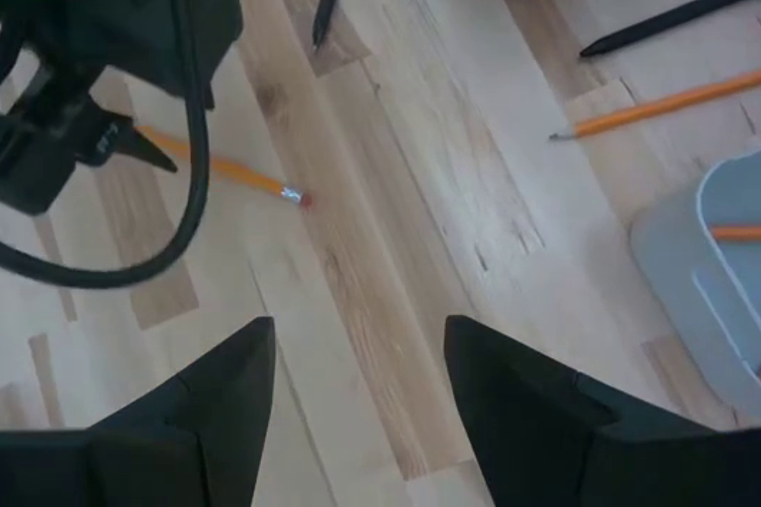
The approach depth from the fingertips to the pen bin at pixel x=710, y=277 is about 9.0 cm.
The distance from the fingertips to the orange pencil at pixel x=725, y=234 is 26.1 cm.
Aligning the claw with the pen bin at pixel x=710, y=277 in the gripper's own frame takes 16.2 cm to the right and 2.6 cm down.
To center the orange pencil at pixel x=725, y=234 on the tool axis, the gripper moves 21.5 cm to the right and 2.4 cm down.
